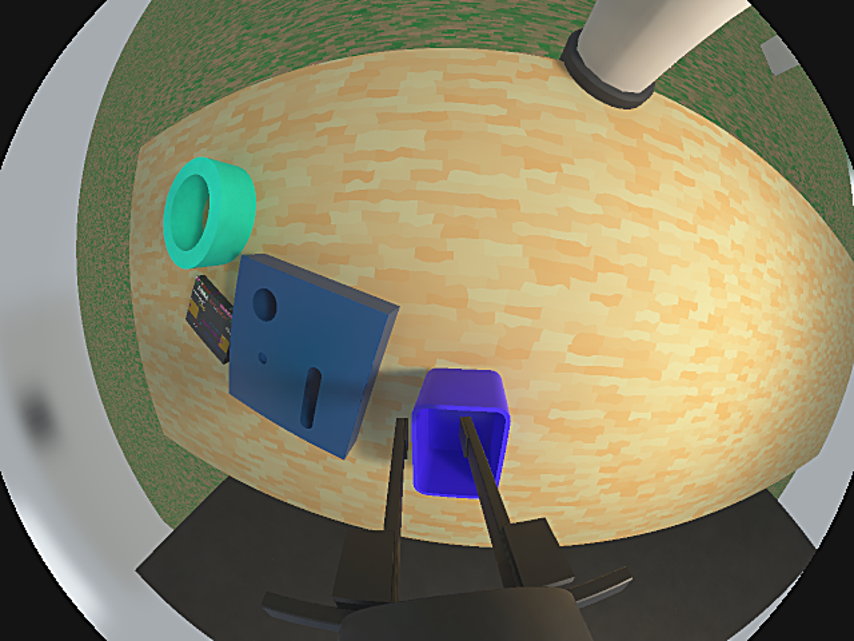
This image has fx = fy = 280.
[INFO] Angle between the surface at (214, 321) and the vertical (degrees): 90°
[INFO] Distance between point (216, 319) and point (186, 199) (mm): 139 mm
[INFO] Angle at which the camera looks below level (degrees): 75°
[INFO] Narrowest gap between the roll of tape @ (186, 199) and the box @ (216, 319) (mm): 17 mm
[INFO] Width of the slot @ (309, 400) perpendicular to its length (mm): 14 mm
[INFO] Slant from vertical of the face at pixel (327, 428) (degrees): 90°
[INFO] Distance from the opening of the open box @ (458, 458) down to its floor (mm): 58 mm
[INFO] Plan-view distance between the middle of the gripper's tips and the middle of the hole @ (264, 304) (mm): 161 mm
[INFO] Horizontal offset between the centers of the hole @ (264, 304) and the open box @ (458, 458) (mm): 193 mm
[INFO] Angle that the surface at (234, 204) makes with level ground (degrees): 90°
